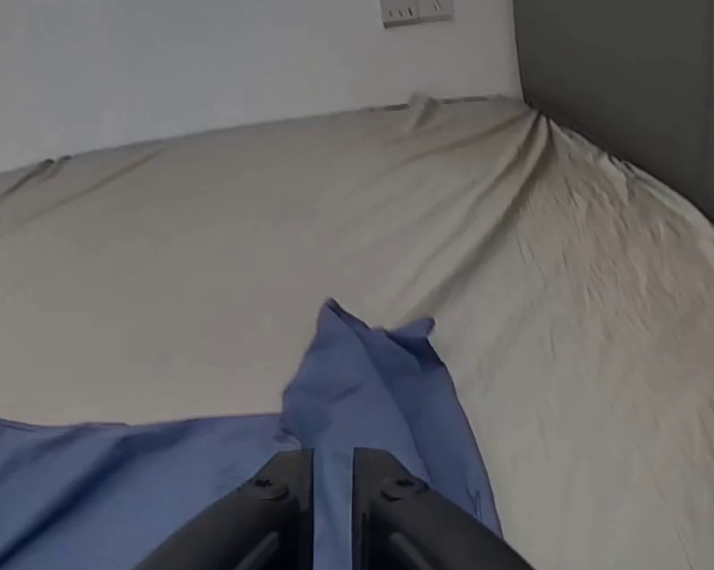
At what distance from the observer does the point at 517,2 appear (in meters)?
1.042

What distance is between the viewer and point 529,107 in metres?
1.090

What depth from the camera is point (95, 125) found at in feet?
3.901

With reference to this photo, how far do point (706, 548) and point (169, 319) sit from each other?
0.553 metres

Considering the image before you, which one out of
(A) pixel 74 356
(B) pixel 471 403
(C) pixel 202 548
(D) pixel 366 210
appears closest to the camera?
(C) pixel 202 548

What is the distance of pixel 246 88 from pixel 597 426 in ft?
3.630

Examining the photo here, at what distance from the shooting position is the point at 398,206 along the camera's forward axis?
72.8 centimetres

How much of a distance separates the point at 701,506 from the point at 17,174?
1531mm

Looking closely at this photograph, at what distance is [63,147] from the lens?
121.1 cm

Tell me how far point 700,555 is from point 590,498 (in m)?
0.090

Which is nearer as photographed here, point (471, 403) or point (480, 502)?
point (480, 502)

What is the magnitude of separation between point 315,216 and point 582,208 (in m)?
0.381

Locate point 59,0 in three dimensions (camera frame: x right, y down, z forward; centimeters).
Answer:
(-74.2, -70.5, 99.6)

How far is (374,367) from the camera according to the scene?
0.419 m

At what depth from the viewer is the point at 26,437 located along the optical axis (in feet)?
1.306

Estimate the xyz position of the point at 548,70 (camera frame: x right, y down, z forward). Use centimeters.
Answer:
(41.5, -45.1, 97.7)

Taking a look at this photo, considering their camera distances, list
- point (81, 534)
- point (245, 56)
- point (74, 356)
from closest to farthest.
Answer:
point (81, 534)
point (74, 356)
point (245, 56)

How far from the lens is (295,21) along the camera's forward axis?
109.4 centimetres

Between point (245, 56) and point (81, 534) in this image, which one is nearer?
point (81, 534)

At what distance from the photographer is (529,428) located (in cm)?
37.8

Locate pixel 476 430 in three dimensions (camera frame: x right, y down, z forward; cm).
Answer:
(9.3, 11.4, 38.2)

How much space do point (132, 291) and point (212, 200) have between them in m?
0.268

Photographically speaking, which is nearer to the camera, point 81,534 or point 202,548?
point 202,548
